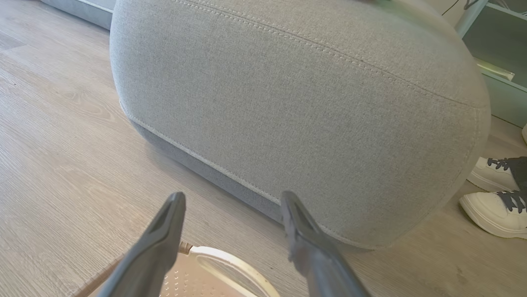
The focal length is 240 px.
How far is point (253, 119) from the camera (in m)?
0.321
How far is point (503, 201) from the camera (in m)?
0.590
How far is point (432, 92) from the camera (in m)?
0.233
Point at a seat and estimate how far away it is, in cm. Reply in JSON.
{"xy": [301, 98], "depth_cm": 27.6}
